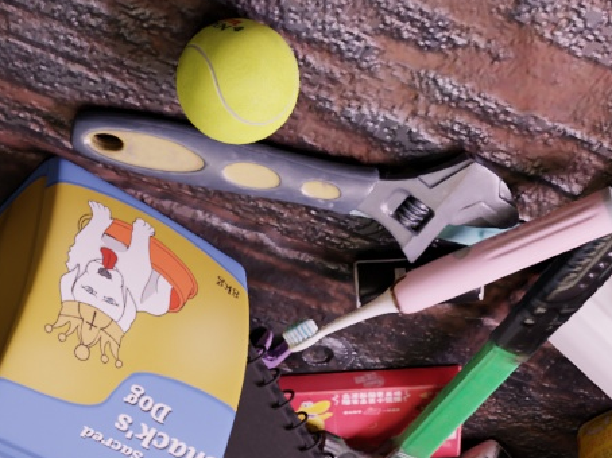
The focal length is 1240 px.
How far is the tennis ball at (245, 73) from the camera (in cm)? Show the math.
Edges: (237, 17), (237, 144)
Physical size parallel to the image plane ≈ 6.8 cm
Size in pixels = 144 − 17 = 127 px
Depth = focal length × physical size ÷ size in pixels = 1240 × 6.8 ÷ 127 = 66.4 cm
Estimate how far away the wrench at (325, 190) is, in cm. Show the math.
Edges: (79, 153), (518, 212)
Physical size parallel to the image plane ≈ 26.2 cm
Size in pixels = √((518 − 79)² + (212 − 153)²) = 443 px
Depth = focal length × physical size ÷ size in pixels = 1240 × 26.2 ÷ 443 = 73.3 cm
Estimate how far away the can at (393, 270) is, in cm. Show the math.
Edges: (354, 288), (483, 287)
Physical size parallel to the image plane ≈ 8.3 cm
Size in pixels = √((483 − 354)² + (288 − 287)²) = 129 px
Depth = focal length × physical size ÷ size in pixels = 1240 × 8.3 ÷ 129 = 79.8 cm
